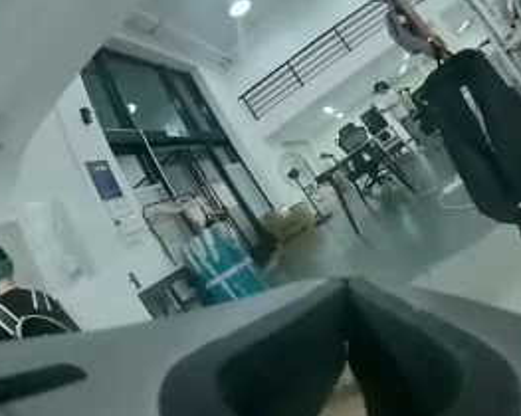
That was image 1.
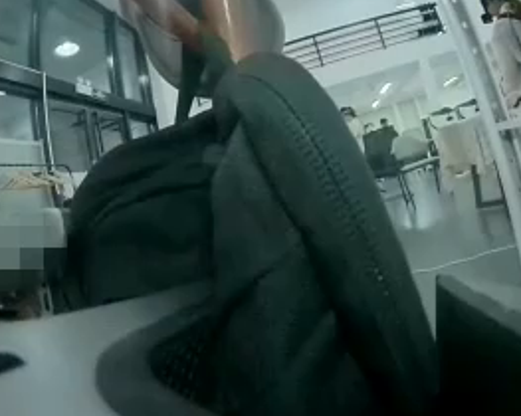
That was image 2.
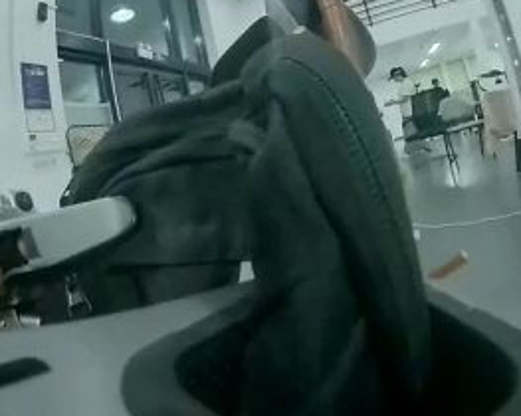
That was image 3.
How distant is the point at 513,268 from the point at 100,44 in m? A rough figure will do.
~4.8 m.

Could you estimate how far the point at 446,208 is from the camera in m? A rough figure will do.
~1.9 m.

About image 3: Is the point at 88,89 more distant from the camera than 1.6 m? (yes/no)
Yes.

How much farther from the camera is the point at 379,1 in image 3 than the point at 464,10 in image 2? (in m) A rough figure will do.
4.0 m.

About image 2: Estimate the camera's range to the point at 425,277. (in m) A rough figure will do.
~1.5 m.

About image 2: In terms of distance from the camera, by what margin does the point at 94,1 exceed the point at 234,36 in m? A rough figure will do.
~4.2 m.

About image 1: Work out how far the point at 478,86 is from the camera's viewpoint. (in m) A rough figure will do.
~0.7 m.

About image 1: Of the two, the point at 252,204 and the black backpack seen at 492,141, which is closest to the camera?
The black backpack seen at 492,141.

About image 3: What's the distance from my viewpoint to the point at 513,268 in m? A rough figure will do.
~1.0 m.

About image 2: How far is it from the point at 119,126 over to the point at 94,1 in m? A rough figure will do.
~2.3 m.

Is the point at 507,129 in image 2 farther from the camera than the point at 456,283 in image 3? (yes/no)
No.

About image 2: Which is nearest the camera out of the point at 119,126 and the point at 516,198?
The point at 516,198.

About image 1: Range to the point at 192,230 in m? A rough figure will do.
~4.6 m.

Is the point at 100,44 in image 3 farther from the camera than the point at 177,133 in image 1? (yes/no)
No.

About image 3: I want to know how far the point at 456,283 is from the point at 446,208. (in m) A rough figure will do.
~1.0 m.

